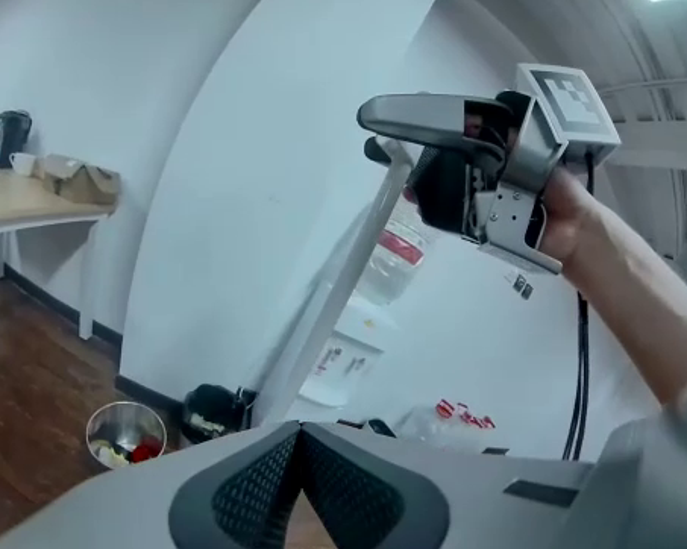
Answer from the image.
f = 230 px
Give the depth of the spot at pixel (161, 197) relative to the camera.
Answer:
The spot at pixel (161, 197) sits about 59.1 centimeters away.
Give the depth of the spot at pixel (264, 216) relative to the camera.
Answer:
The spot at pixel (264, 216) sits about 69.5 centimeters away.
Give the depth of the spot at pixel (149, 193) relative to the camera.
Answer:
The spot at pixel (149, 193) sits about 76.0 centimeters away.
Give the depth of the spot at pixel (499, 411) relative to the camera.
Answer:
The spot at pixel (499, 411) sits about 166.8 centimeters away.
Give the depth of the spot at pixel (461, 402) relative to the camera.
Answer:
The spot at pixel (461, 402) sits about 148.3 centimeters away.
